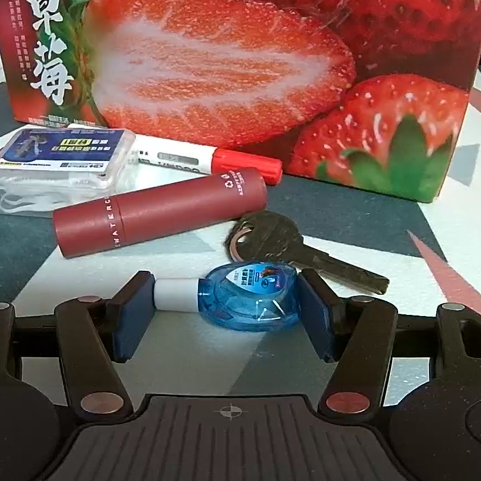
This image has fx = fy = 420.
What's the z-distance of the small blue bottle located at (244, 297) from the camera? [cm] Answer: 13.7 centimeters or so.
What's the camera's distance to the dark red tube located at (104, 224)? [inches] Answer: Looks like 6.9 inches.
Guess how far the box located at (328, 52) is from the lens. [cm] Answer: Somewhere near 18.5 centimeters.
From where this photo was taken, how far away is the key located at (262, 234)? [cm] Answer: About 18.7 centimeters.
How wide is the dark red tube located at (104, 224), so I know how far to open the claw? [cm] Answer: Looks like 2.2 centimeters.
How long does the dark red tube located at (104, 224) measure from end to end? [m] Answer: Maybe 0.098 meters.
